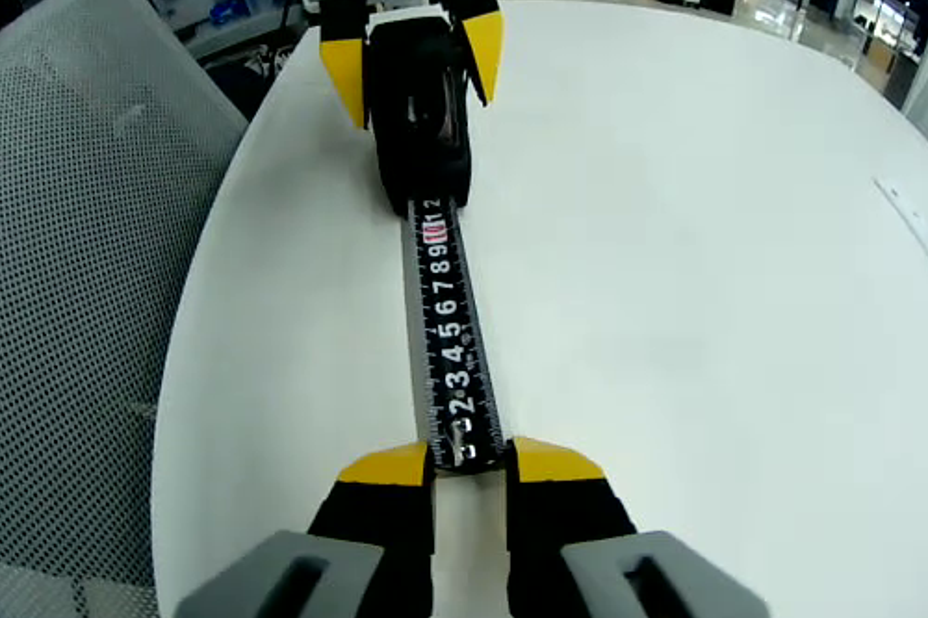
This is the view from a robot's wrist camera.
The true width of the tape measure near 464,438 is two centimetres.
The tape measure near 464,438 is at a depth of twelve centimetres.
